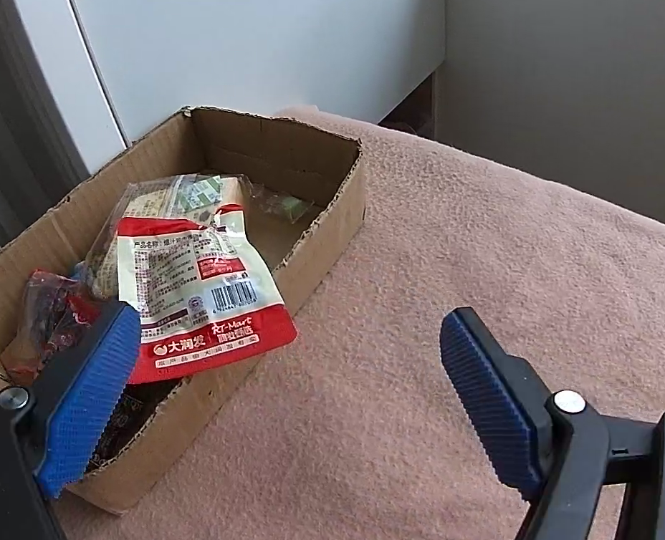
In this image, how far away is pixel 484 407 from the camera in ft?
0.301

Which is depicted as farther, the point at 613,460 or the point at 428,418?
the point at 428,418

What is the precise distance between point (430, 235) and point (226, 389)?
0.169 meters

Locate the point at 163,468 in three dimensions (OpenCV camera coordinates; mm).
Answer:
(-82, 106, 198)

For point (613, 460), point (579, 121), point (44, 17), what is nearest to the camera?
point (613, 460)

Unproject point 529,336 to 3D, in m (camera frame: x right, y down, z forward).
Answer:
(0.116, 0.043, 0.241)

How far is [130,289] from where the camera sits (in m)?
0.201

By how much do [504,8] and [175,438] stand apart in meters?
0.746

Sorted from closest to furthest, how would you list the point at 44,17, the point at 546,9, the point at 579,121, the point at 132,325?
1. the point at 132,325
2. the point at 44,17
3. the point at 546,9
4. the point at 579,121

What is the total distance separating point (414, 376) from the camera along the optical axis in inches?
9.30

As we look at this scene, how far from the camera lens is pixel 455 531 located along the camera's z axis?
0.178 metres

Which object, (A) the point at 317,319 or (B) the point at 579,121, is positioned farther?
(B) the point at 579,121

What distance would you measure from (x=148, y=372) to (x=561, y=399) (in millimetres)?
155

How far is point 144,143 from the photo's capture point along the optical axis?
0.305 meters

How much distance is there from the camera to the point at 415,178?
338 millimetres

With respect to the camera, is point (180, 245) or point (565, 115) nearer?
point (180, 245)

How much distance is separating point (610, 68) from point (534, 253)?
1.711 ft

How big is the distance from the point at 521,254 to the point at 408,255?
0.077m

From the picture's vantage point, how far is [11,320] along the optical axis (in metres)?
0.249

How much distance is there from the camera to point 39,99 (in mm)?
239

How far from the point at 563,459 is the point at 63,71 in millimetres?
317

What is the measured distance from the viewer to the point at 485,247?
288mm

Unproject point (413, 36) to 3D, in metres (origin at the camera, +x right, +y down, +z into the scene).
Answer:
(0.134, -0.356, 0.611)
